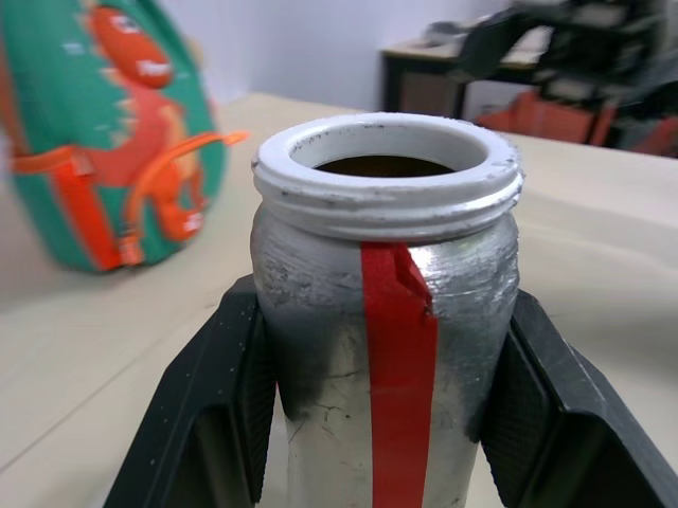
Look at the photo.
Q1. What's the depth to the red strip at (394, 349)? Use centimeters.
A1. ~6.0 centimeters

Q2. If I'm looking through this camera, how far away is the spot at pixel (219, 366)? Use centimeters.
A2. ~6.3 centimeters

Q3. Of the spot at pixel (176, 376) and the spot at pixel (207, 198), which lies nearer to the camera?
A3. The spot at pixel (176, 376)

Q4. which one is more distant the spot at pixel (131, 42) or the spot at pixel (358, 355)
A4. The spot at pixel (131, 42)

Q5. How far away does the spot at pixel (433, 307) sit from the point where this was shot? Use centimeters.
A5. ~5.8 centimeters

